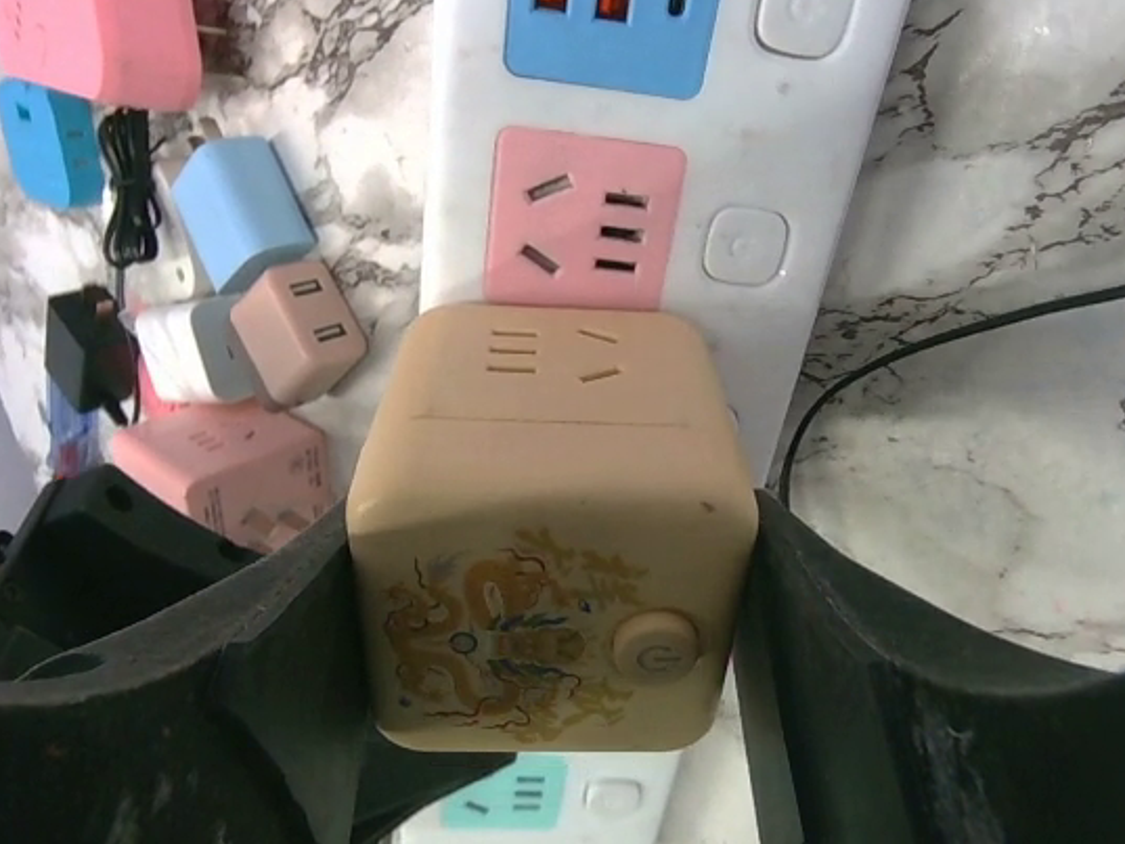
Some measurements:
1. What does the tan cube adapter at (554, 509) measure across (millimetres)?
54
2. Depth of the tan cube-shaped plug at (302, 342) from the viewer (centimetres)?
27.9
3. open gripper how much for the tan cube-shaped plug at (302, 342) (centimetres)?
4.0
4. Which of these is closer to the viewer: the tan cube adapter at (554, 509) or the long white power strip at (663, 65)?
tan cube adapter
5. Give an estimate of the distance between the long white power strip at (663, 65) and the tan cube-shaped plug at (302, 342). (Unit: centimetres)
18.6
